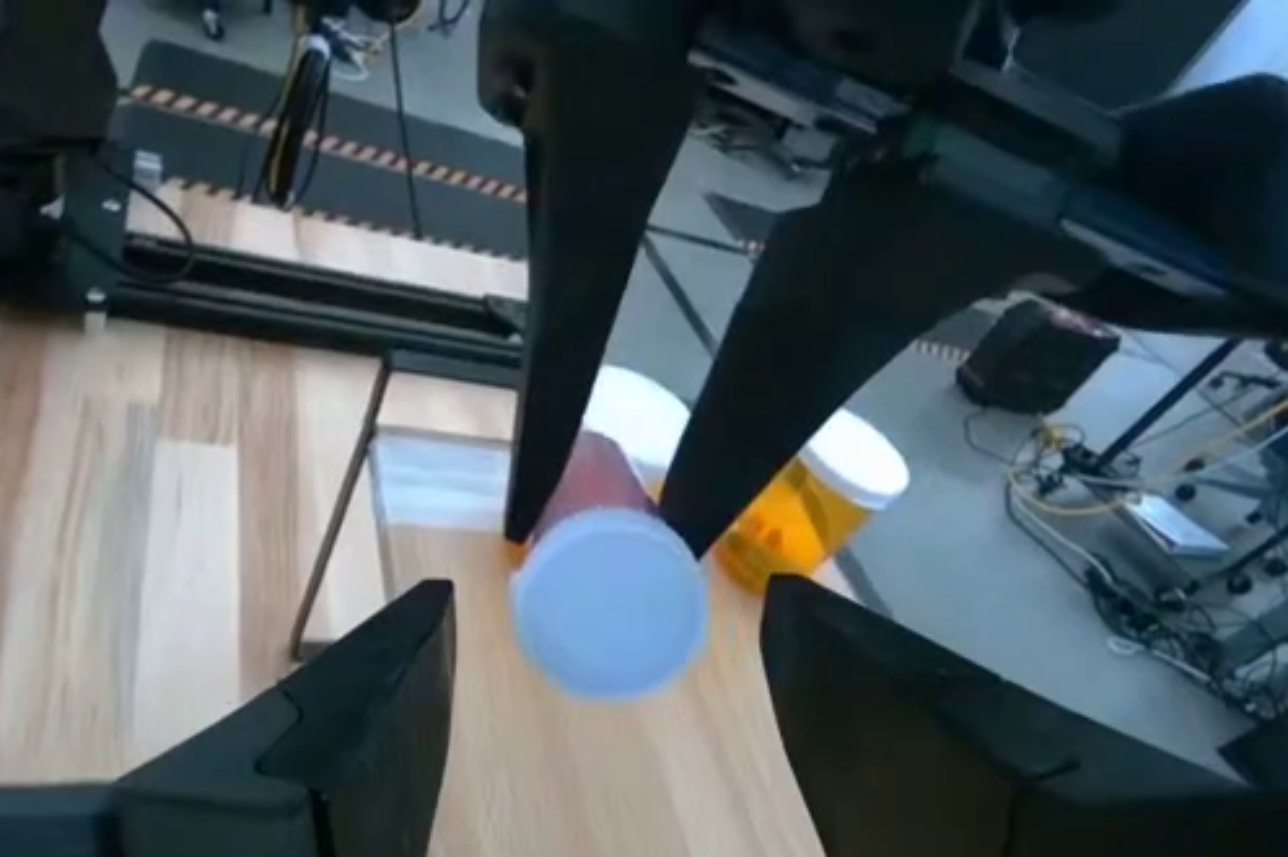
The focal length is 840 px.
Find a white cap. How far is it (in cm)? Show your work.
Location: (610, 581)
Edge pixels: (544, 539), (678, 672)
Apparent span = √((678 - 544)² + (672 - 539)²) = 189 px
True span ≈ 2.7 cm
Distance = focal length · true span / apparent span = 840 · 2.7 / 189 = 12.0 cm
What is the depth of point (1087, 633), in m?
2.37
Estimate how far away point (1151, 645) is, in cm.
245.1
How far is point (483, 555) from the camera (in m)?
0.29
